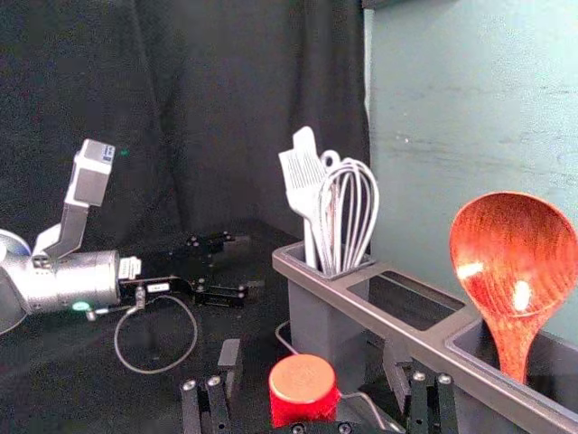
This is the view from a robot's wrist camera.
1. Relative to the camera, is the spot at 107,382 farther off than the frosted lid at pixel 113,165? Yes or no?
Not in this picture.
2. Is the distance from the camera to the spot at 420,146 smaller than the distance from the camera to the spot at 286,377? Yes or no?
No.
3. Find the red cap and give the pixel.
302,388
